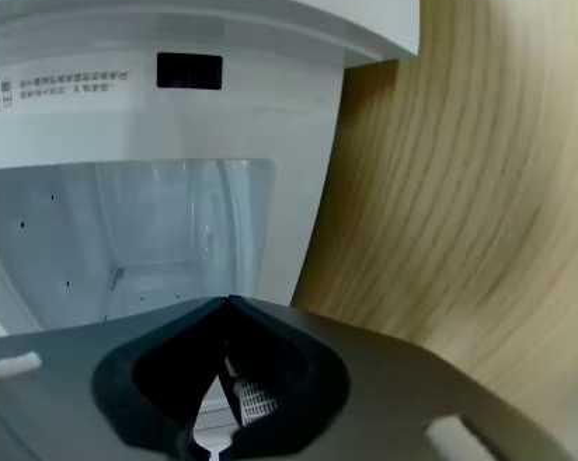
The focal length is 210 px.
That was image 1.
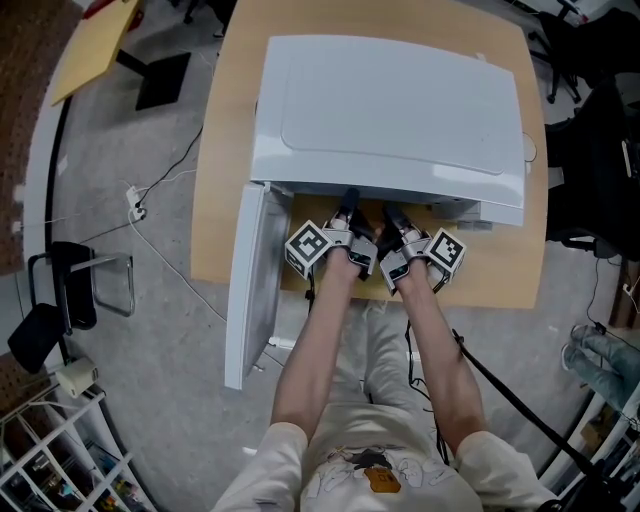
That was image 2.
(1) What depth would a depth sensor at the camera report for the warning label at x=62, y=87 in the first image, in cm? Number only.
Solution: 3.1
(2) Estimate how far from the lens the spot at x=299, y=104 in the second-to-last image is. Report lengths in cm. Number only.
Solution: 7.4
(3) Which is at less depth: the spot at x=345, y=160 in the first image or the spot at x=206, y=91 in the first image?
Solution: spot at x=206, y=91 in the first image
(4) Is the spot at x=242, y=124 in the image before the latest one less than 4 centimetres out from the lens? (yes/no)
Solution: no
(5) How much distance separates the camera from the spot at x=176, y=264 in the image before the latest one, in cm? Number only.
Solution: 35.5
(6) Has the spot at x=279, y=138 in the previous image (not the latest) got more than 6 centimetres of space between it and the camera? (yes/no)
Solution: yes
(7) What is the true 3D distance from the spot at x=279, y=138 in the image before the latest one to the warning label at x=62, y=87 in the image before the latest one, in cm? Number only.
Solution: 8.0
